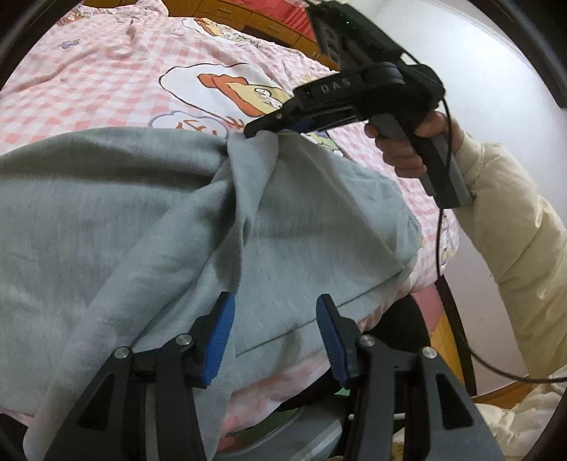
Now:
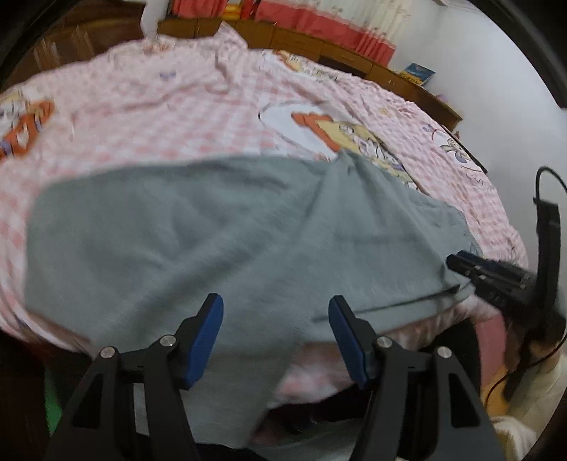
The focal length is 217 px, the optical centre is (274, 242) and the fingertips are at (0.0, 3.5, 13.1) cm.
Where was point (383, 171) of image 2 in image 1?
[306, 138]
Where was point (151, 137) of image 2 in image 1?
[26, 119]
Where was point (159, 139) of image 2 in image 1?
[34, 120]
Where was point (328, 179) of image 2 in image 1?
[236, 157]
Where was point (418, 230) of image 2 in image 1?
[353, 208]
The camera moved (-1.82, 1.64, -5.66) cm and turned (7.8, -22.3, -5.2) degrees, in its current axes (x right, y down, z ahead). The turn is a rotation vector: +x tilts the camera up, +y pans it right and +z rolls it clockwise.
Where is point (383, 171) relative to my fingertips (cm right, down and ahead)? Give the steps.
Same point in image 1: (306, 138)
Lens distortion: too large to triangulate
Depth by eye ~ 25.7 cm
Right of the camera ~ 14.8 cm
Down from the camera ~ -9.5 cm
Offset = (right, down, depth) - fingertips = (14.8, -9.5, 25.7) - (0.0, 3.5, 13.1) = (14.8, -13.0, 12.6) cm
Between the fingers? no
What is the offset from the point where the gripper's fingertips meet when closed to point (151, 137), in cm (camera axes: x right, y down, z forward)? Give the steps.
Same point in image 1: (26, 119)
Lens distortion: too large to triangulate
Depth by eye ~ 21.7 cm
Right of the camera ~ -15.4 cm
Down from the camera ~ -13.0 cm
Offset = (right, down, depth) - fingertips = (-15.4, -13.0, 21.7) - (0.0, 3.5, 13.1) = (-15.4, -16.5, 8.6) cm
Between the fingers? no
